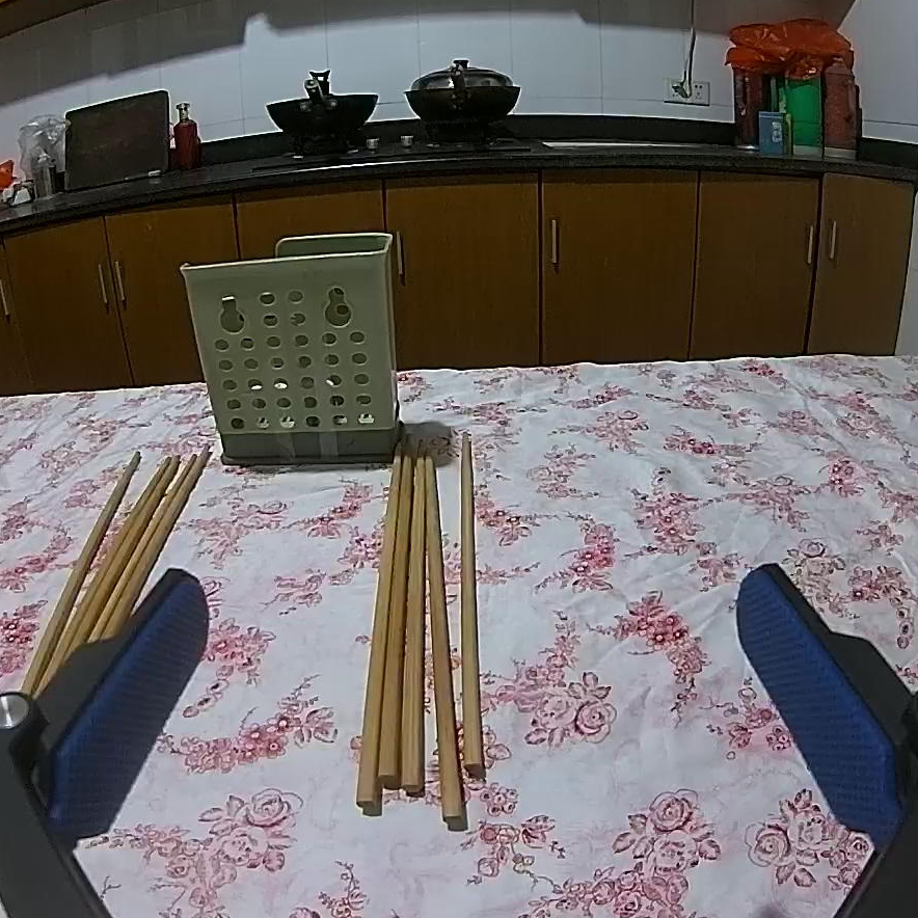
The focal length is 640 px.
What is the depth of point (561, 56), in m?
1.88
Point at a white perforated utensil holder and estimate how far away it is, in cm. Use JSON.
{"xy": [298, 327], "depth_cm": 39.0}
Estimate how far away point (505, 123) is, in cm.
195.6
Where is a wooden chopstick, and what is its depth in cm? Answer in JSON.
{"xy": [102, 524], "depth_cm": 34.8}
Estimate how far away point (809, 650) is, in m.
0.09
